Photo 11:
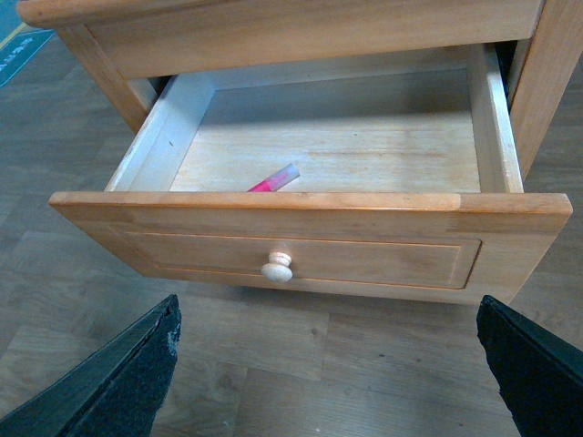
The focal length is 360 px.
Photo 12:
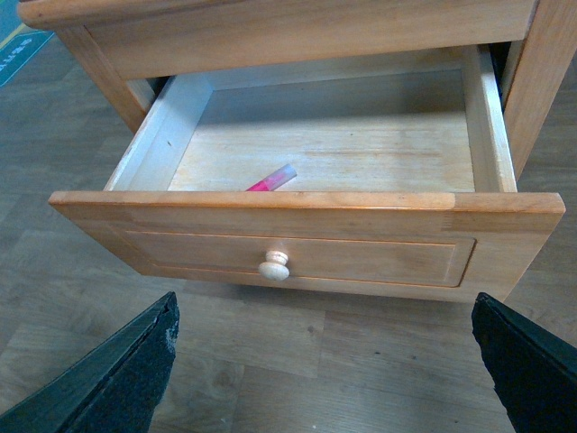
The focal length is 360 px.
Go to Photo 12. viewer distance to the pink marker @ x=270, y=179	38.5 cm
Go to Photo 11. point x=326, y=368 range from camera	56.8 cm
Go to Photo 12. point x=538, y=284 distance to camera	56.0 cm
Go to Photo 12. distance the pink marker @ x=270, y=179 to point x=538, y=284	47.1 cm
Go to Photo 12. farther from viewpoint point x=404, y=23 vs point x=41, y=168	Point x=41, y=168
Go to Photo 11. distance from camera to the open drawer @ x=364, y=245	25.6 cm
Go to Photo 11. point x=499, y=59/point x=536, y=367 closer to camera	Point x=536, y=367
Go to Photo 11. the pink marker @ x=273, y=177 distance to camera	39.0 cm
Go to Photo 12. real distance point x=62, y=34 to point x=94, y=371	39.2 cm
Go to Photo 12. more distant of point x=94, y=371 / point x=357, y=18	Point x=357, y=18
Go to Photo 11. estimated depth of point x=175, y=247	31.8 cm
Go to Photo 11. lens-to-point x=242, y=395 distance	57.5 cm
